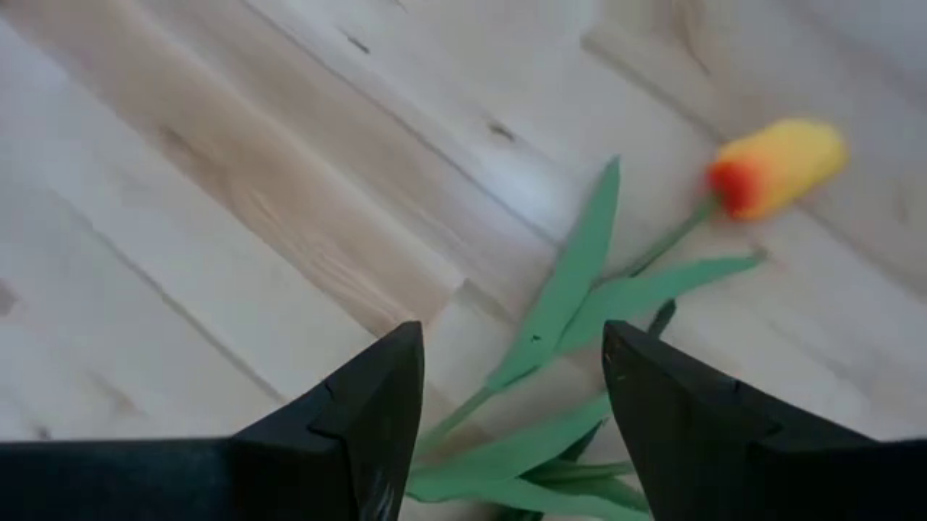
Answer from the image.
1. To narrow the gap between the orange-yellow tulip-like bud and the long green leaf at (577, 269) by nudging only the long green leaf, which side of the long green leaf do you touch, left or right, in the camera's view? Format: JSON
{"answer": "left"}
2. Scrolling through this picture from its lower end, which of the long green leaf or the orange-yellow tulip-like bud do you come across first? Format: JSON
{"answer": "the long green leaf"}
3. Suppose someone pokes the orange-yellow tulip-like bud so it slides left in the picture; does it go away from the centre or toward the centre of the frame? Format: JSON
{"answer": "toward the centre"}
